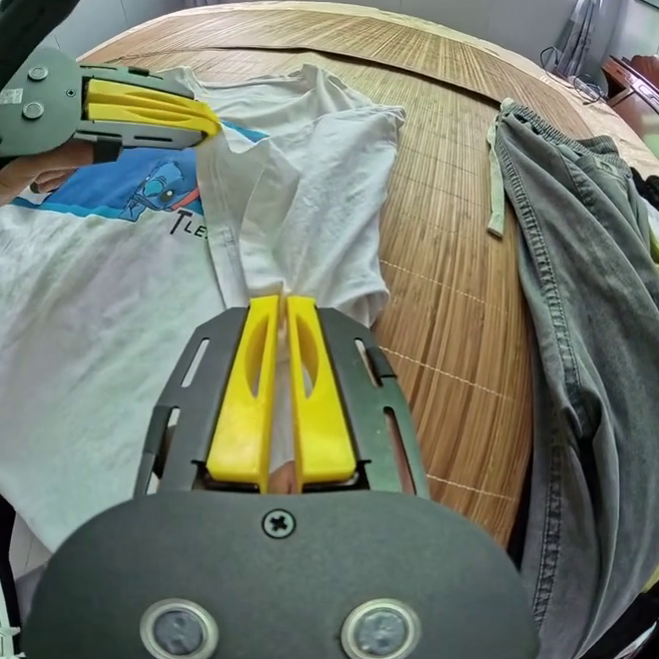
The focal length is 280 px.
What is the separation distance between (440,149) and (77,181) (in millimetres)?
451

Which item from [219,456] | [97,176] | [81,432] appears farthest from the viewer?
[97,176]

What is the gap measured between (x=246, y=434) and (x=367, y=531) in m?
0.04

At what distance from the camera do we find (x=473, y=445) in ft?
0.56

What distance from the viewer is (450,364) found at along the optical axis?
189 mm

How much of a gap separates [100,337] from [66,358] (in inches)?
1.41

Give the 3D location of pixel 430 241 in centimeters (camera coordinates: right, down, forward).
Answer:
(9.0, -7.5, 22.9)

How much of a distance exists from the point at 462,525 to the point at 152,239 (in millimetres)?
258

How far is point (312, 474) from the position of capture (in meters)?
0.06

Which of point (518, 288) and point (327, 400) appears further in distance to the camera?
point (518, 288)

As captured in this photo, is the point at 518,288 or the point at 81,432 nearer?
the point at 81,432

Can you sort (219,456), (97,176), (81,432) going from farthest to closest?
(97,176) → (81,432) → (219,456)

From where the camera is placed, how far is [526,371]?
0.630 feet

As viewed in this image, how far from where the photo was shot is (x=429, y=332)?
7.77 inches

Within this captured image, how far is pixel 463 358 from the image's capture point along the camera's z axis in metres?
0.19

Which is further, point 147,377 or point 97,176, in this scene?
point 97,176

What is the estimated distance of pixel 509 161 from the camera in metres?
0.25

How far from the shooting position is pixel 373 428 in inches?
2.80

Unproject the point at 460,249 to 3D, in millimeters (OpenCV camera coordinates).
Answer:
(118, -69, 229)

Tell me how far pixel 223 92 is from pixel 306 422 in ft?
1.48

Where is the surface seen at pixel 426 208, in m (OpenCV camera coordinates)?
(0.096, -0.113, 0.244)

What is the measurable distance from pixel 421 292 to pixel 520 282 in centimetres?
10.5

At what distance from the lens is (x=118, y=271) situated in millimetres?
180
